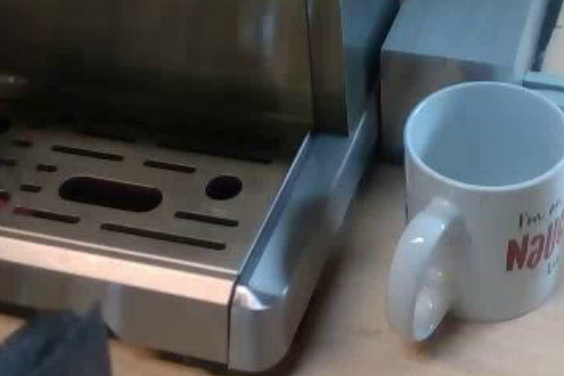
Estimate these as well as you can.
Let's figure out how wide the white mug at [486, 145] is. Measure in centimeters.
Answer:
~7.4 cm
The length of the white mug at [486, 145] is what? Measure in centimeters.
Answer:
~12.1 cm
